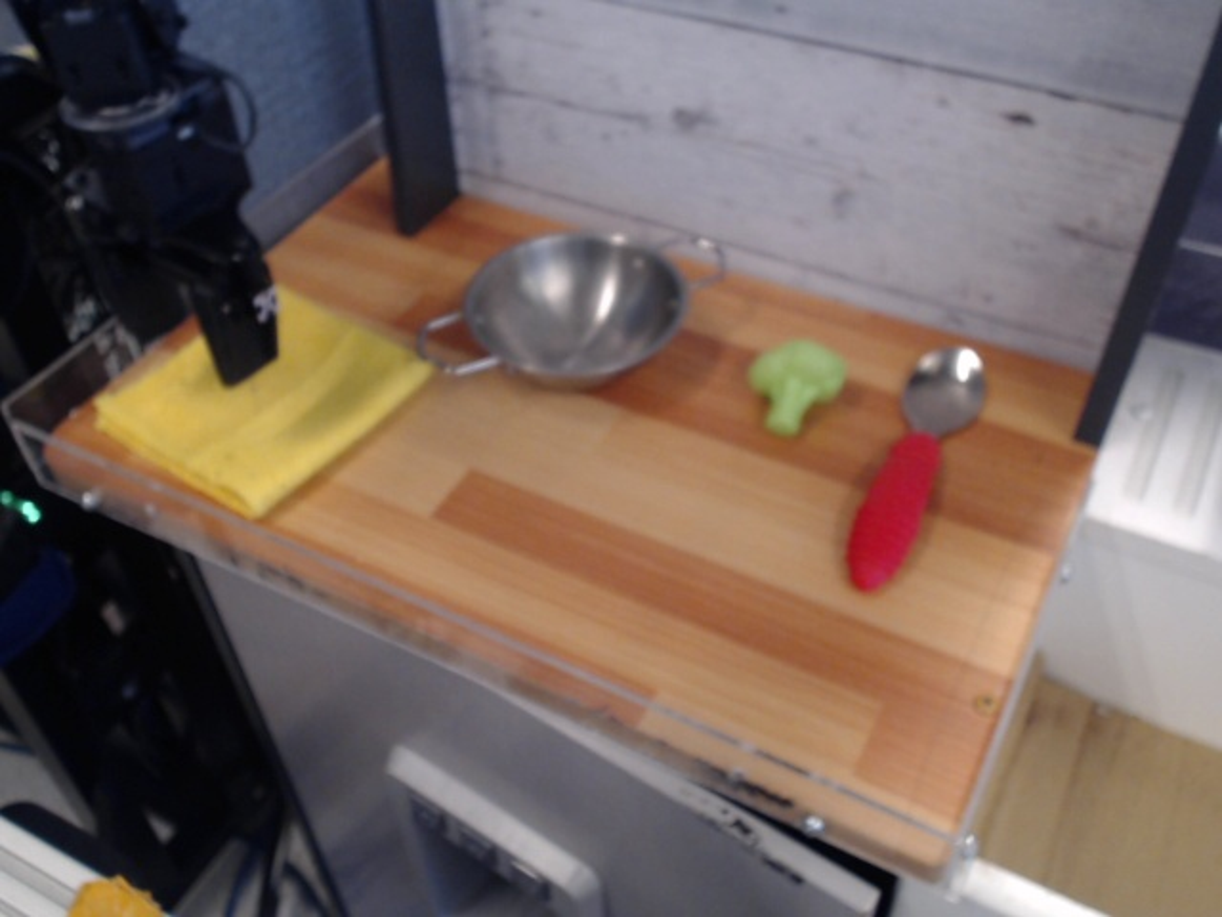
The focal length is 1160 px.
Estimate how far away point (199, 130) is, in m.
0.42
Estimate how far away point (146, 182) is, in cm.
41.4
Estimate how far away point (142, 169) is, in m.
0.41
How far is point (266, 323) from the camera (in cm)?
46.0
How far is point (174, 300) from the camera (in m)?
0.49
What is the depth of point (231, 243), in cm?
41.7
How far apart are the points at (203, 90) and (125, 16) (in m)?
0.04
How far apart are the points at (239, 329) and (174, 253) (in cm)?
3.8
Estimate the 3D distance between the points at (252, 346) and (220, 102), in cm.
9.3
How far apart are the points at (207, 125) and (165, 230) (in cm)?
4.1
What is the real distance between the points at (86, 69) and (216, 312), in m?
0.09
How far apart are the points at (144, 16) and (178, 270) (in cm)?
9.4
